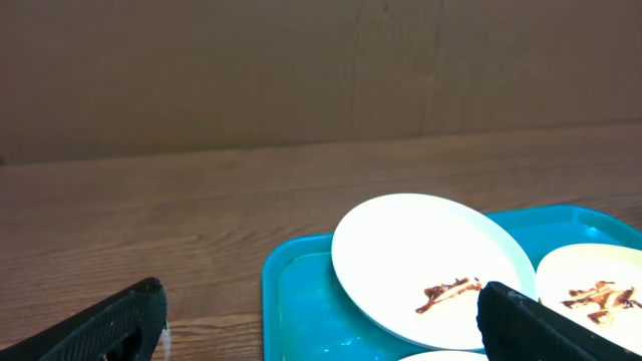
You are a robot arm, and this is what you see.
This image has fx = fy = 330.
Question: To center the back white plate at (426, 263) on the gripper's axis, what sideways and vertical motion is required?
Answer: The gripper should go 10.5 cm right and 14.6 cm down.

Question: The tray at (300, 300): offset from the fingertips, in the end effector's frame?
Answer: The hand-frame displacement from the fingertips to the tray at (300, 300) is 2.0 cm left, 15.7 cm down and 14.9 cm forward.

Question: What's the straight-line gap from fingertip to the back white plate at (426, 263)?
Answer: Approximately 25.9 cm.

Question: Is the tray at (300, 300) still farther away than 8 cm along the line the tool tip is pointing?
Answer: yes

